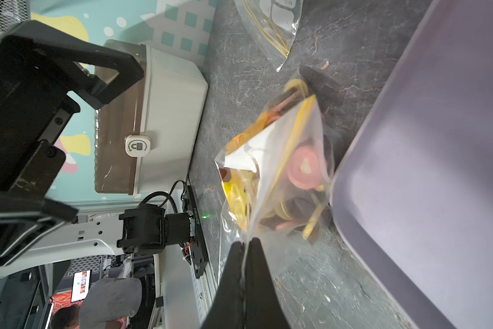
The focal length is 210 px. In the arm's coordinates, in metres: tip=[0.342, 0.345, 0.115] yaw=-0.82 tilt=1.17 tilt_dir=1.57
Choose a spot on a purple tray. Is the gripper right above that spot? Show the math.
Purple tray: pixel (436, 199)
Where the gripper would land: (369, 235)
Gap right in the picture ≈ 0.040 m
Gap up in the picture ≈ 0.024 m
Picture right, in the arm's axes = (cos(yaw), sin(yaw)) = (cos(-0.82), sin(-0.82)) = (0.682, -0.731)
Picture up, in the arm's axes = (-sin(yaw), cos(yaw)) = (0.731, 0.682)
Move = gap right × picture right + gap up × picture up = 0.040 × (0.682, -0.731) + 0.024 × (0.731, 0.682) = (0.045, -0.013) m
New position = tip + move = (0.342, 0.345) + (0.045, -0.013) = (0.387, 0.332) m
Length of the move = √(0.045² + (-0.013)²) = 0.047 m
Lined up (within 0.02 m)? 0.047 ≥ 0.02, so no
